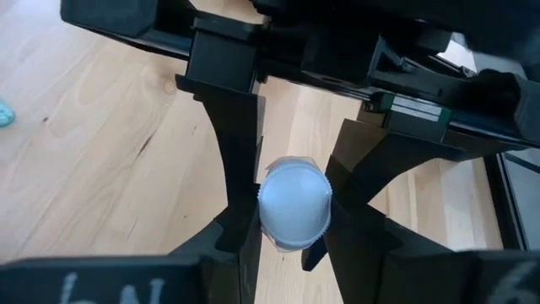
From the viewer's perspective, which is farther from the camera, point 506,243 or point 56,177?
point 506,243

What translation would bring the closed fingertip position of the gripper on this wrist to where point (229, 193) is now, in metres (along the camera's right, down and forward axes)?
(-0.027, -0.001, 0.003)

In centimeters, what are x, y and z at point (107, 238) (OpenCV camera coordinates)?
(-13.7, 7.4, 22.9)

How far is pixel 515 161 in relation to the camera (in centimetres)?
44.2

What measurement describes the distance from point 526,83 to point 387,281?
81 mm

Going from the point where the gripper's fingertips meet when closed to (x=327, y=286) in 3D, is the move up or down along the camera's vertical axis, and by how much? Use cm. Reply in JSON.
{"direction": "down", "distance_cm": 11.8}

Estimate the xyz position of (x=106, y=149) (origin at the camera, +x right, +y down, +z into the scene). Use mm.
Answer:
(-155, -1, 259)

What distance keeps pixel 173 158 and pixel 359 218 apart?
0.235 metres

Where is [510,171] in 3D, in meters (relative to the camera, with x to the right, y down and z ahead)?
(0.385, 0.032, 0.430)

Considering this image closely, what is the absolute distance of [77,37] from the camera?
0.299 metres

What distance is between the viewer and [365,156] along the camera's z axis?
0.336 ft

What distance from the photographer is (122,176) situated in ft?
0.834

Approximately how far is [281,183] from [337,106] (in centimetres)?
31.7

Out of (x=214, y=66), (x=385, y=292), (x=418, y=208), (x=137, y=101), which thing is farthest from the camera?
(x=418, y=208)

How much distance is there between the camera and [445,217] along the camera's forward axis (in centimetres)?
36.8

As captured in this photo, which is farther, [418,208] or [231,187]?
[418,208]

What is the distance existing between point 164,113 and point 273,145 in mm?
126

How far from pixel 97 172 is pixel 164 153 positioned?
2.39 inches

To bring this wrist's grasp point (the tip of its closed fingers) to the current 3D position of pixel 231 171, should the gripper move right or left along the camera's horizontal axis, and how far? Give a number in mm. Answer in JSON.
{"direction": "left", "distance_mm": 25}

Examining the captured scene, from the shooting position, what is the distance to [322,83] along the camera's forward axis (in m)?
0.107

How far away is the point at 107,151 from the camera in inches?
10.19

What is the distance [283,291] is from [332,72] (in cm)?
23.4

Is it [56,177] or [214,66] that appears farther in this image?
[56,177]

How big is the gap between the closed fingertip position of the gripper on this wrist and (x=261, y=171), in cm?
19.6

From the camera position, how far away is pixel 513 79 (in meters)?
0.089

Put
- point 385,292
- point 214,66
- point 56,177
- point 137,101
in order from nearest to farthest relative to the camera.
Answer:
point 385,292, point 214,66, point 56,177, point 137,101

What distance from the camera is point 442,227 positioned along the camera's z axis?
1.176 ft
